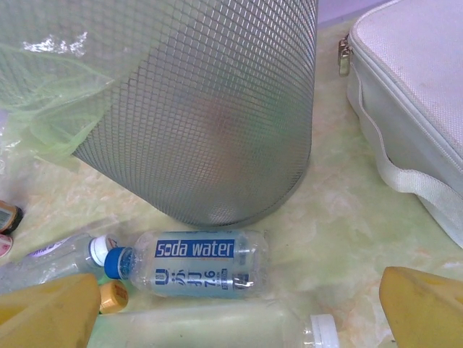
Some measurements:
After the blue-labelled bottle seen at (218, 264) and the white cap seen at (323, 326) trade places, the blue-labelled bottle seen at (218, 264) ends up on which side of where it started in the image, left or right?
(A) right
(B) left
A
Would tapping the white cap seen at (323, 326) from the left move it closer to the middle of the image?
(A) no
(B) yes
A
If you scatter-plot the objects' pixel coordinates on matplotlib's default y-up axes without inverting them, which of the blue-labelled bottle seen at (218, 264) or the white cap seen at (323, 326) is plotted lower?
(A) the white cap
(B) the blue-labelled bottle
B
